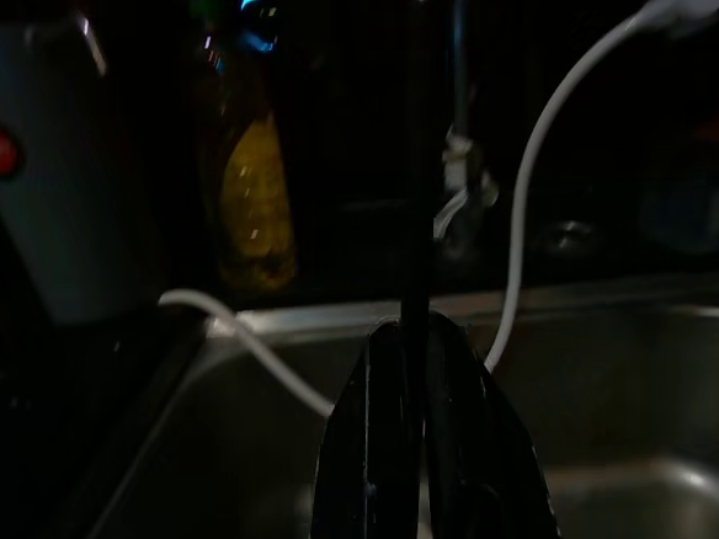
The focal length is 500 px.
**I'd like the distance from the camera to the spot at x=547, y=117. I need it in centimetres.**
35.6 centimeters.

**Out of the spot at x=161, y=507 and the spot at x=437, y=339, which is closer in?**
The spot at x=437, y=339.

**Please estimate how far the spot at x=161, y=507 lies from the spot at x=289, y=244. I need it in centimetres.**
23.6 centimeters.

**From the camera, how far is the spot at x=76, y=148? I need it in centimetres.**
38.5 centimeters.

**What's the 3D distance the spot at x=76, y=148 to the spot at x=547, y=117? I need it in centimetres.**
35.7 centimeters.

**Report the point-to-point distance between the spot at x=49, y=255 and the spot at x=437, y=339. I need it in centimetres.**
41.8 centimeters.

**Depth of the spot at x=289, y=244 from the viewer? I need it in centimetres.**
47.0 centimeters.

